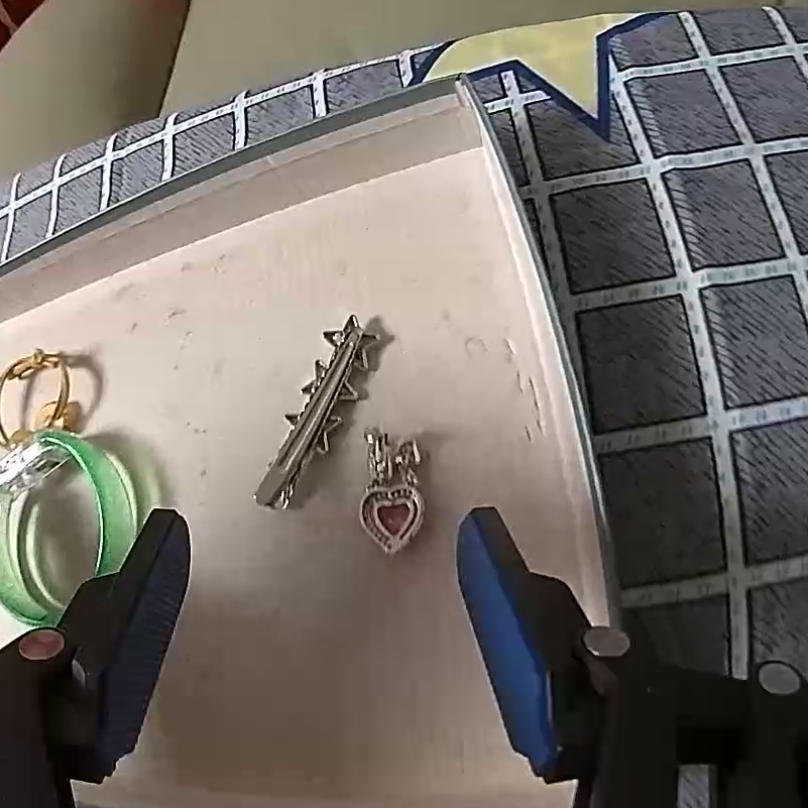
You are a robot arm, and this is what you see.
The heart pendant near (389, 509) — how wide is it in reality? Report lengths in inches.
0.7 in
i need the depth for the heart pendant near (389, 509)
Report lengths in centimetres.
17.2 cm
